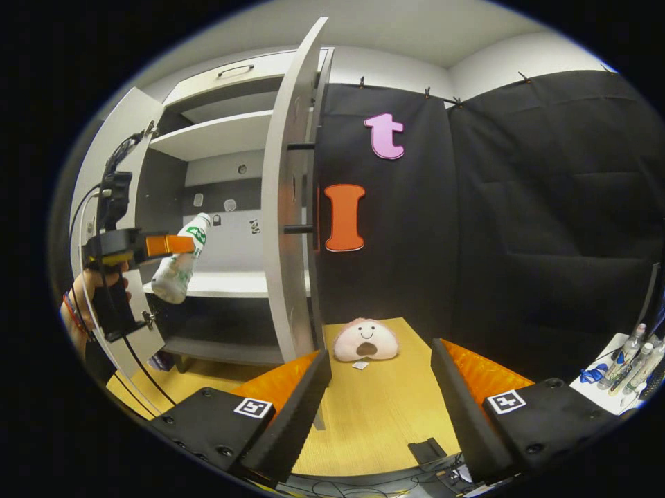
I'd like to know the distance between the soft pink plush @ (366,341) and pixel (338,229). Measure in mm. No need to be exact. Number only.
556

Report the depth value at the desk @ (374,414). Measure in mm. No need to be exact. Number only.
402

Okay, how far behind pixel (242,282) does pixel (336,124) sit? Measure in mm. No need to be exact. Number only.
405

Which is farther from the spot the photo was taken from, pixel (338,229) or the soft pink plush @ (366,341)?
pixel (338,229)

